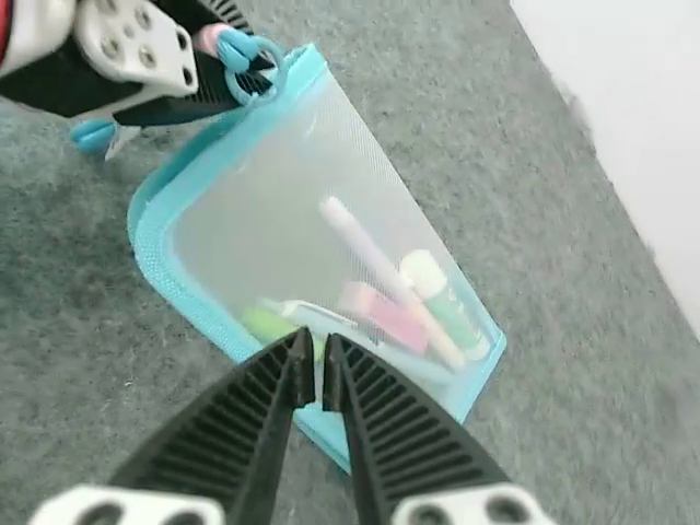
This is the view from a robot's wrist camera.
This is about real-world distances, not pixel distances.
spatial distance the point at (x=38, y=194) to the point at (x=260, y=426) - 20.3 centimetres
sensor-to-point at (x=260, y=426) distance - 9.7 centimetres
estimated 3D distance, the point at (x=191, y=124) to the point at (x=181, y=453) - 24.0 centimetres
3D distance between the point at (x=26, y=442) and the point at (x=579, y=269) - 37.3 centimetres
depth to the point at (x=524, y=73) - 45.5 centimetres
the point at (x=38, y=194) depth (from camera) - 23.5 centimetres
